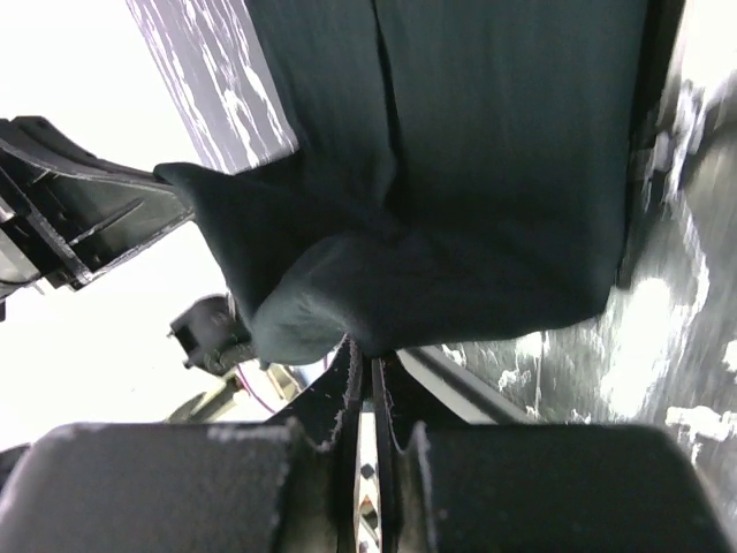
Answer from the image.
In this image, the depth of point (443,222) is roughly 22.7 cm.
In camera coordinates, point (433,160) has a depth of 21.9 cm.
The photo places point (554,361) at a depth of 23.3 cm.
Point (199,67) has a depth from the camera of 43.5 cm.
